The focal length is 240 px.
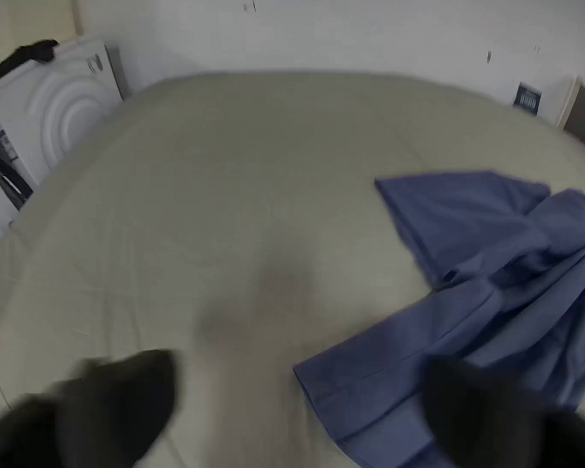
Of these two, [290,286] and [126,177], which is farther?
[126,177]

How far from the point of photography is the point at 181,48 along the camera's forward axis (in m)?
0.738

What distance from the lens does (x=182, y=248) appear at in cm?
21.4

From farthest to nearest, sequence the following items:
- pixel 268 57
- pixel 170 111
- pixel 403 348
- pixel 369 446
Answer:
pixel 268 57 > pixel 170 111 > pixel 403 348 > pixel 369 446

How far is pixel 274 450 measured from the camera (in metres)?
0.109

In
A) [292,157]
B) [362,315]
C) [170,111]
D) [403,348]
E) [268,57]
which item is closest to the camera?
[403,348]

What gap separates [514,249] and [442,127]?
297mm

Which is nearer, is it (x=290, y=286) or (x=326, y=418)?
(x=326, y=418)

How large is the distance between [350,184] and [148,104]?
24.56 inches

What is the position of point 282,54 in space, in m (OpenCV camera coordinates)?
(-0.043, -0.680, 0.760)

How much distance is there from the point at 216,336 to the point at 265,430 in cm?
7.4

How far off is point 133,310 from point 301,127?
0.332 m

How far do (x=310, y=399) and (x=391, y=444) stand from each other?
5.9 cm

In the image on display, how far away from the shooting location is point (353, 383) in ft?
0.425

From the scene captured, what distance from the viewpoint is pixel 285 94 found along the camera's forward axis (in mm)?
482

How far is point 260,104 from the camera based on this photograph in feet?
1.446

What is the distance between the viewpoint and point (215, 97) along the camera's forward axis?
500 millimetres

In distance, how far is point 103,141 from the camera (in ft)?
1.368

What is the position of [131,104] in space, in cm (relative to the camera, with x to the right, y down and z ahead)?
(-49.0, -39.8, 57.2)

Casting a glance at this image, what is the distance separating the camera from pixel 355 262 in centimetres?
19.5

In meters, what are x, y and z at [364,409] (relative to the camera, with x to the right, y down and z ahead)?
(0.043, 0.105, 0.117)

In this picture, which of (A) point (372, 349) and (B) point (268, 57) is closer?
(A) point (372, 349)

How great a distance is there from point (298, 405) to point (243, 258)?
4.86 inches
